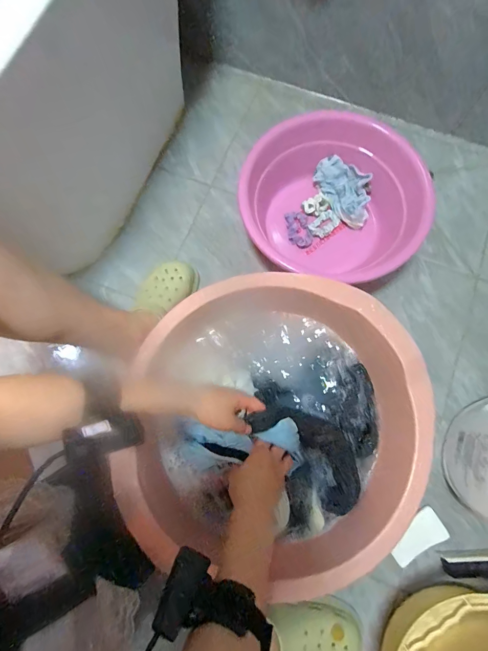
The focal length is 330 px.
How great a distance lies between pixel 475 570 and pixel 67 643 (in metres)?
0.60

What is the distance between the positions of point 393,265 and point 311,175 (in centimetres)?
31.3

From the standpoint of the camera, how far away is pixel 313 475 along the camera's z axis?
0.53m

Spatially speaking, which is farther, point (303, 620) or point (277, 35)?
point (277, 35)

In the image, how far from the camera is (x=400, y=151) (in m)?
0.59

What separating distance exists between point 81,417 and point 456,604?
0.54 m

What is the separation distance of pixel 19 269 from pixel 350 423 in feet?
1.72

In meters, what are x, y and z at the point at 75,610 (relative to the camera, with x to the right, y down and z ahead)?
(-0.167, 0.283, 0.332)

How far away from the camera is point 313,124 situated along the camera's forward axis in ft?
2.08

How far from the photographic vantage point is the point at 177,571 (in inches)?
13.45

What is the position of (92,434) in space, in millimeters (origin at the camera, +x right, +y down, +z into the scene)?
(-143, 103, 315)

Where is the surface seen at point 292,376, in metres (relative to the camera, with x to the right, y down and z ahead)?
(0.085, 0.089, 0.581)

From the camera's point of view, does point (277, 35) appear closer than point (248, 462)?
No

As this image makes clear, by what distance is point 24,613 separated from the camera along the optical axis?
0.30 meters

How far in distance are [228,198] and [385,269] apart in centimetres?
37.0

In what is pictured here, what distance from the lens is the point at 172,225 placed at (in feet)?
2.40

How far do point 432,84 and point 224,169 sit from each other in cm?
46.7

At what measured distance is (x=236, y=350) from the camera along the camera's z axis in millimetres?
579

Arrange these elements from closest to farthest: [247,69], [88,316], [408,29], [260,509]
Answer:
[260,509] < [88,316] < [408,29] < [247,69]

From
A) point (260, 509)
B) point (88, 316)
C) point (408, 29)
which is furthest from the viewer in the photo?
point (408, 29)

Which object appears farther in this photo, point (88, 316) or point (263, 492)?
point (88, 316)

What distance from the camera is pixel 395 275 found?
0.71 m

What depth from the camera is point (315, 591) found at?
0.42 metres
